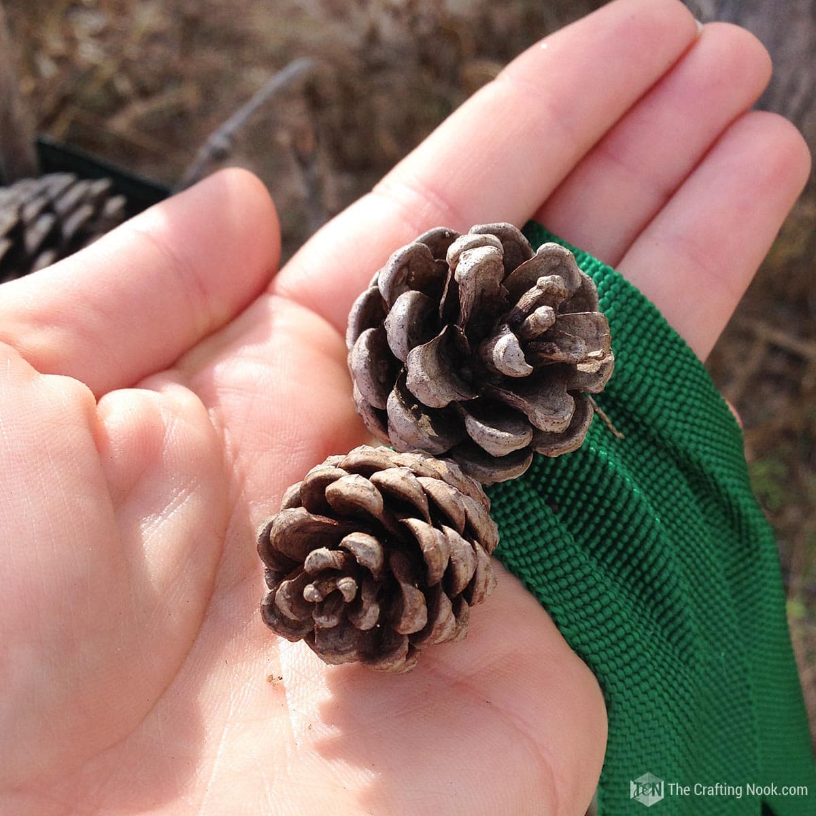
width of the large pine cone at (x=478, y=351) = 0.04 m
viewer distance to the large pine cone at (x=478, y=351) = 0.16 m
